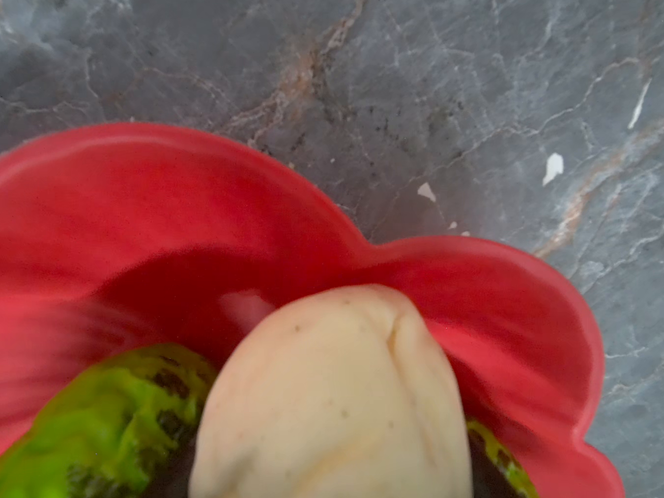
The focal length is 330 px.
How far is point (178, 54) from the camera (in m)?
0.10
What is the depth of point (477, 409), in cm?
12.0
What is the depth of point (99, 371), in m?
0.09
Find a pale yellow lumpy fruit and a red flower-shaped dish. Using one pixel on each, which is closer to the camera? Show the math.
Pale yellow lumpy fruit: pixel (332, 442), depth: about 5.8 cm
Red flower-shaped dish: pixel (93, 244), depth: about 8.2 cm
Depths: 5.8 < 8.2
Closer: pale yellow lumpy fruit
